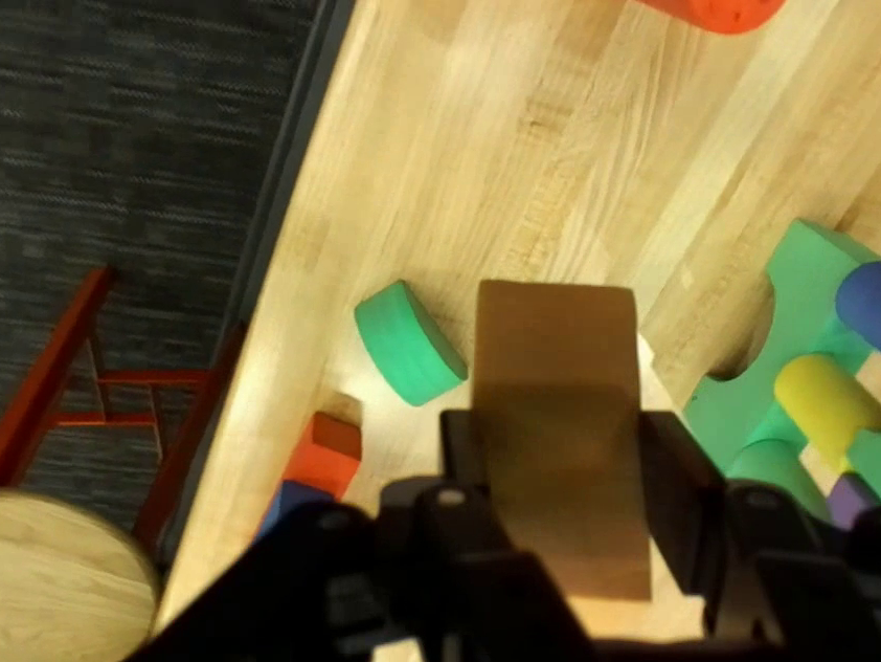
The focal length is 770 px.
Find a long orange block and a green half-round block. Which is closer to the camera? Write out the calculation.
Long orange block: pixel (557, 346), depth ≈ 17.9 cm
Green half-round block: pixel (408, 346), depth ≈ 45.7 cm
Compare the depths: 17.9 < 45.7
Closer: long orange block
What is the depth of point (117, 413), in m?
1.511
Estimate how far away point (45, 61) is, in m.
1.268
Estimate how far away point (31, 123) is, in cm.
131.7
